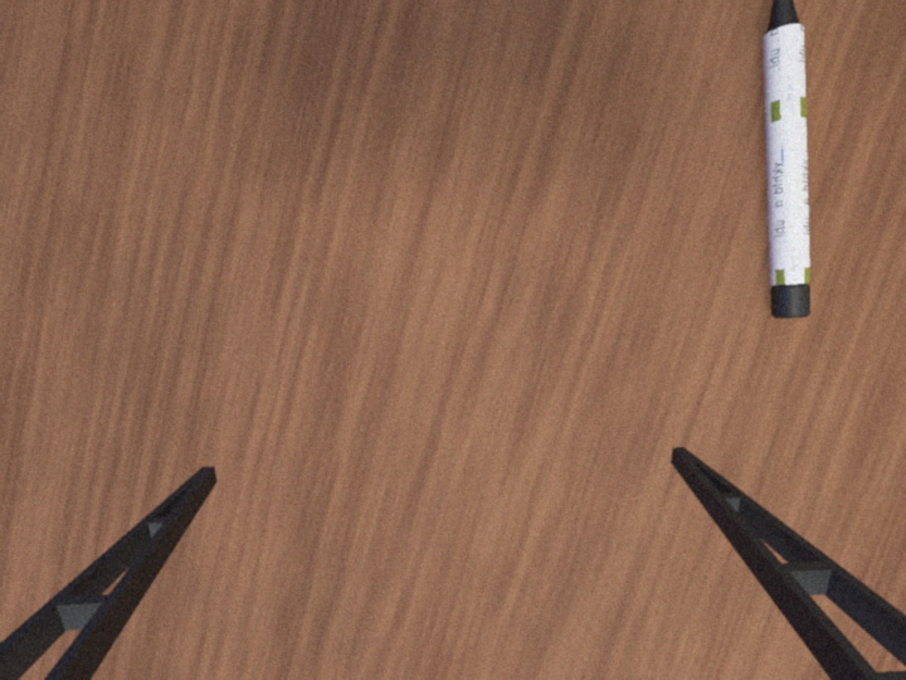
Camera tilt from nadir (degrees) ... 7
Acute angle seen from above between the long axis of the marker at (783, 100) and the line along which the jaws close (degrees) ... 88
